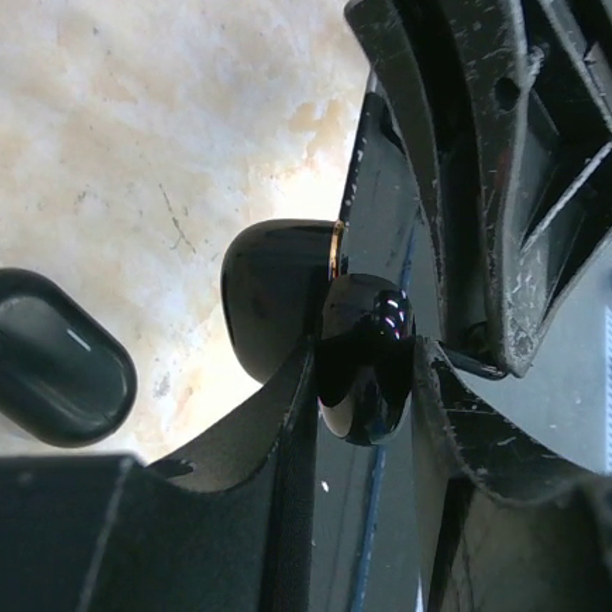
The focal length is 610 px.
**Of the two, the matte black oval pebble located at column 23, row 347 and the glossy black earbud located at column 368, row 343, which is closest to the camera?**
The glossy black earbud

**Please estimate the real-world length of the glossy black earbud located at column 368, row 343, taking its longest visible dimension.**
38 millimetres

**I'd like to know the width of the glossy black earbud located at column 368, row 343.**
21 millimetres

